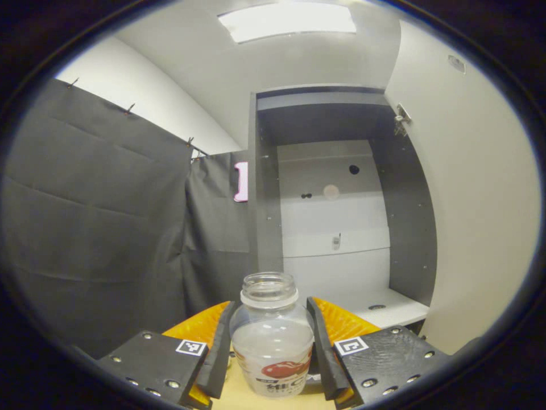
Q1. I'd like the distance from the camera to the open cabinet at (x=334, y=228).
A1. It's roughly 0.566 meters from the lens.

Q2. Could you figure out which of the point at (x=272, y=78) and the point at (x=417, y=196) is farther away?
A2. Looks like the point at (x=272, y=78).

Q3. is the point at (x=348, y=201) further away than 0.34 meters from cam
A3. yes

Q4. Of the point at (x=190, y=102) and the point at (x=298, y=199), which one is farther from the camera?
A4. The point at (x=190, y=102), by depth.

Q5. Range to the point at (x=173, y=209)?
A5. Looks like 1.029 meters.

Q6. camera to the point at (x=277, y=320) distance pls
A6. Roughly 0.093 meters.

